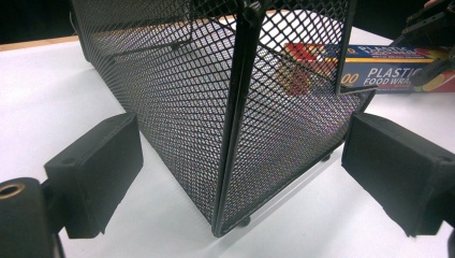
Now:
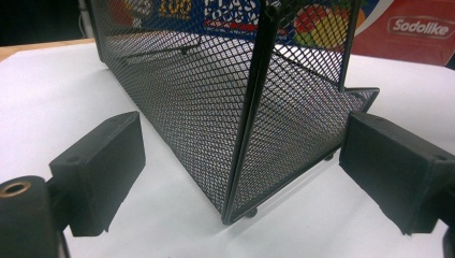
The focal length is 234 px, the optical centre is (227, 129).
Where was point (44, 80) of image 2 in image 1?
[25, 82]
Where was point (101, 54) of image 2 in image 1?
[86, 52]
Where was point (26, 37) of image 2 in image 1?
[16, 36]
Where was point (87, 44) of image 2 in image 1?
[73, 42]
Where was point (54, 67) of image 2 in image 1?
[36, 68]
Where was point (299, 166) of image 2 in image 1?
[294, 169]
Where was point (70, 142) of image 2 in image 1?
[51, 149]
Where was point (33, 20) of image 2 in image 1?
[23, 19]
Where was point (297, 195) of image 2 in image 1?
[293, 199]
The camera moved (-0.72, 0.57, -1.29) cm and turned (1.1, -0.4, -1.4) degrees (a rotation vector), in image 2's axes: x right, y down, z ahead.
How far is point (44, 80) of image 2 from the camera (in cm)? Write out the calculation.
Same point in image 1: (25, 82)
Lens distortion: small
With the camera's turn undone = (25, 82) rotated by (-1.1, 0.4, 1.4) degrees = (30, 82)
Disparity in x = 30 - 44 = -14 px
Pixels from centre = 30 - 227 = -197 px
Depth = (focal length · move right - pixels from centre · move ahead) / disparity = (234 · (-0.72) - (-197) · (-1.29)) / (-14) = (-168.48 - 254.13) / (-14) = -422.61 / (-14) = 30.2 cm
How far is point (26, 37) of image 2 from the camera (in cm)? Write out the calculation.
Same point in image 1: (16, 36)
Lens distortion: small
With the camera's turn undone = (16, 36) rotated by (-1.1, 0.4, 1.4) degrees = (23, 37)
Disparity in x = 23 - 26 = -3 px, too small to triangulate
Estimated depth ≈ 167.9 cm
